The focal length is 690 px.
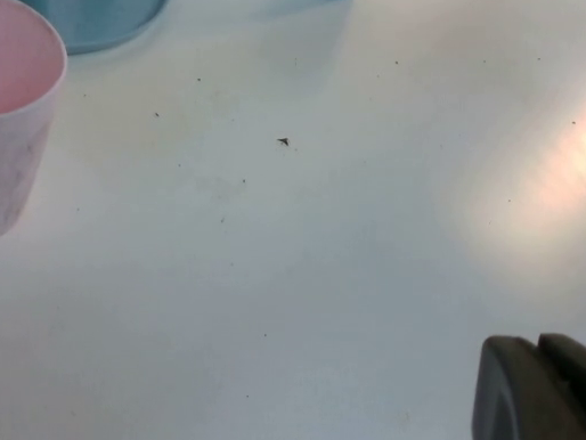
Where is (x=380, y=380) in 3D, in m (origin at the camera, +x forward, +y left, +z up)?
(0.321, -0.040, -0.074)

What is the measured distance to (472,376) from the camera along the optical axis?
0.342 meters

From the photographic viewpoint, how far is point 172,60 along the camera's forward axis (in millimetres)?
419

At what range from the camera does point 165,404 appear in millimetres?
277

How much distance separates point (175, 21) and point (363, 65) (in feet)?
0.444

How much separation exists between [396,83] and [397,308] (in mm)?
198

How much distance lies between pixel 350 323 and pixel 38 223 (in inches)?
6.05

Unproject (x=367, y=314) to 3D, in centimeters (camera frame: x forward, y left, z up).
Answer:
(34.3, -3.7, -4.7)

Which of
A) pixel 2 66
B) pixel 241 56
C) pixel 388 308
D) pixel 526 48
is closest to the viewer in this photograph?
pixel 2 66

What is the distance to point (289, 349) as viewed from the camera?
314 mm

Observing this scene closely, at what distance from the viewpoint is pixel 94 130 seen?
36.0 centimetres

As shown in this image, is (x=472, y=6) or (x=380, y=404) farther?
(x=472, y=6)

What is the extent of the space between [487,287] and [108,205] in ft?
0.678

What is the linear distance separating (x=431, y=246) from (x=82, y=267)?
0.191 metres

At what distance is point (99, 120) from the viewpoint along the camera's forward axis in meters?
0.366

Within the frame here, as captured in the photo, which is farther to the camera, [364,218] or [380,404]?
[364,218]

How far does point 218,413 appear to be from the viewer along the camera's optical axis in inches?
11.14

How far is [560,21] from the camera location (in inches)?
25.22

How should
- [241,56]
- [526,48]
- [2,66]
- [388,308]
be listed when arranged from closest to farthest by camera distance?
[2,66]
[388,308]
[241,56]
[526,48]

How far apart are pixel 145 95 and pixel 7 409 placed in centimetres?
19.9

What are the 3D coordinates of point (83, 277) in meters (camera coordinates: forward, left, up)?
(0.301, 0.092, -0.025)

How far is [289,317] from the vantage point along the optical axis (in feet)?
1.068

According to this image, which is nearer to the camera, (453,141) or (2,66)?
(2,66)
